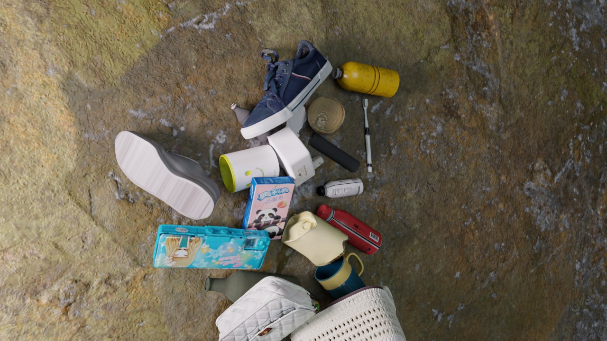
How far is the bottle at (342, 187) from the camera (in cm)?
104.9
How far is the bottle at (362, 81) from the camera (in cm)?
106.5
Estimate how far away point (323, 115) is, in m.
0.995
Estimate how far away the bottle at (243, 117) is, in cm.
95.6
